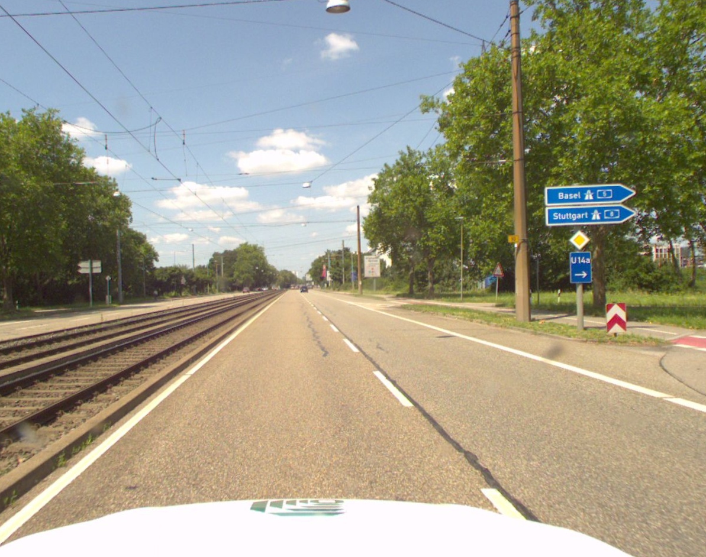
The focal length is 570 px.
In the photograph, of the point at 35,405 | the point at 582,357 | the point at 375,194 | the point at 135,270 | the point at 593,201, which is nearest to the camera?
the point at 35,405

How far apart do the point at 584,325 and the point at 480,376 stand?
10531mm

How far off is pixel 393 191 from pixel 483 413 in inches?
1703

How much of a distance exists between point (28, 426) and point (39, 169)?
44.7 metres

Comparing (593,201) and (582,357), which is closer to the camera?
(582,357)

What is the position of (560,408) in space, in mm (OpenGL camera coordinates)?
(2438, -1559, -7260)

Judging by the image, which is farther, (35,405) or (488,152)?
(488,152)

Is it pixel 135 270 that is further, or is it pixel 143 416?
pixel 135 270

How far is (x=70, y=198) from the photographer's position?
4386cm

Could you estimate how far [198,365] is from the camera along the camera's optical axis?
10.8 m

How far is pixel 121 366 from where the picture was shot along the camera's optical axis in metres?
11.6

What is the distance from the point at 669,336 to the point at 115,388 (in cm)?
1444

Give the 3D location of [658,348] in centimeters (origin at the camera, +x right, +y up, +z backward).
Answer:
(680, -158, -1390)

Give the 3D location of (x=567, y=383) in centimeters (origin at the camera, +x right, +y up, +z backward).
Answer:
(317, -158, -913)

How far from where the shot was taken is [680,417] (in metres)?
6.84

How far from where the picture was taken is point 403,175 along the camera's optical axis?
56.3 metres

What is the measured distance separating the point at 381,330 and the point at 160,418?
1341 centimetres

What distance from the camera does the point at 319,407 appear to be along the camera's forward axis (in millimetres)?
7116

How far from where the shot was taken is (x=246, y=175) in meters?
21.2

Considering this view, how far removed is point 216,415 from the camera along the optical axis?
664cm

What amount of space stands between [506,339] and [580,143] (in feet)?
31.2

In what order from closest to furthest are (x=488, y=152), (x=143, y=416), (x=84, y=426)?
(x=84, y=426) < (x=143, y=416) < (x=488, y=152)

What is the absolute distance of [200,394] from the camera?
7.90 meters
